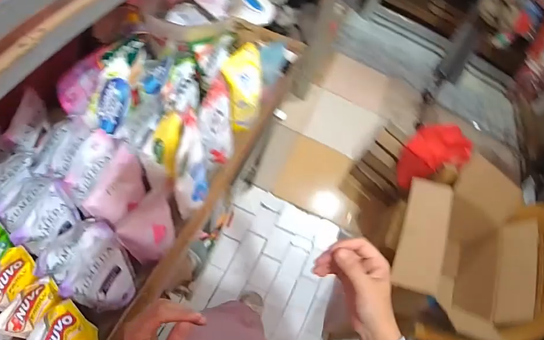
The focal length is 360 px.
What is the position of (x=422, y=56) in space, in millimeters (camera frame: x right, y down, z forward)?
(1098, -764, 2304)

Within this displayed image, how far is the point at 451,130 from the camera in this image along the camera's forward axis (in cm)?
148.7

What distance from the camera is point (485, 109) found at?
2107 millimetres

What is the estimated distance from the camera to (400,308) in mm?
954

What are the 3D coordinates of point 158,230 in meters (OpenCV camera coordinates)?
(-0.195, 0.109, 0.598)

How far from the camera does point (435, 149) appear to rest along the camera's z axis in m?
1.428

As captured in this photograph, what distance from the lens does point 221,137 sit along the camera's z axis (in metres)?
0.738

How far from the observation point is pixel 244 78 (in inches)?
30.33

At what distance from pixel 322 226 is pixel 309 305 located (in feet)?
1.368

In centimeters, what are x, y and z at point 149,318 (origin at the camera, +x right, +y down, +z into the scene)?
(-11.6, 15.1, 31.9)

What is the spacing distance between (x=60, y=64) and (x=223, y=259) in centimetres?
99.5

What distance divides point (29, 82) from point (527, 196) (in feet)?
5.454

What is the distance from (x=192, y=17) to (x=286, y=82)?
1.052 ft

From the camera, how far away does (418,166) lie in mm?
1441

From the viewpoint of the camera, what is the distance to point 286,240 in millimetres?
1594

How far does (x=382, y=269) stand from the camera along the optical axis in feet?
1.308
